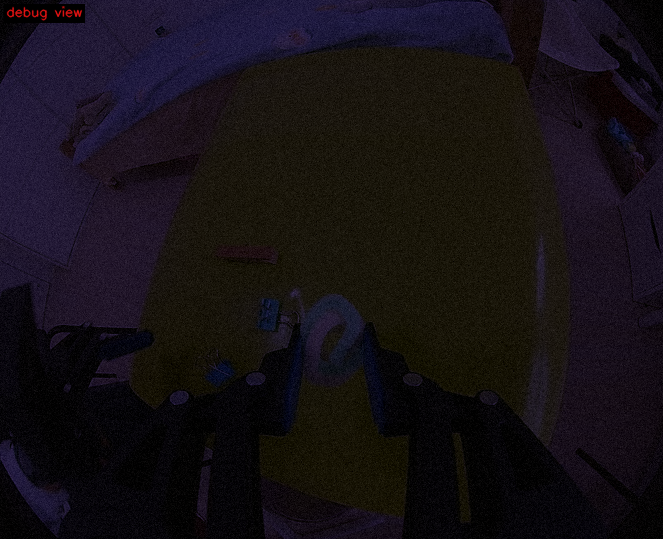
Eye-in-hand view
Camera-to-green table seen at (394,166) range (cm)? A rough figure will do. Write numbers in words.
twenty-two centimetres
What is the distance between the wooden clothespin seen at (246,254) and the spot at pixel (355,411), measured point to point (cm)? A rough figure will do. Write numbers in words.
sixteen centimetres
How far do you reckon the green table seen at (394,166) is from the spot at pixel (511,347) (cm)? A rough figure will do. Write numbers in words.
nineteen centimetres
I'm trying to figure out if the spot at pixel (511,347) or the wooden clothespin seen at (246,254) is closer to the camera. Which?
the spot at pixel (511,347)
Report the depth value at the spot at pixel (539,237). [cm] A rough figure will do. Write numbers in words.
seventeen centimetres
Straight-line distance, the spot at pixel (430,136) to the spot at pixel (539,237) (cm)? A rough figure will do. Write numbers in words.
fifteen centimetres
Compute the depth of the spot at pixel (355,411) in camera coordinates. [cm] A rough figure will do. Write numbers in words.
seventeen centimetres
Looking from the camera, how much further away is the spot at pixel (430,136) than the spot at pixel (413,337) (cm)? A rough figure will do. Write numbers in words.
five centimetres
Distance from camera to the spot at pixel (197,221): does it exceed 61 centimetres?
no
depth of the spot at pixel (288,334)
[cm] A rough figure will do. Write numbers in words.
twenty centimetres
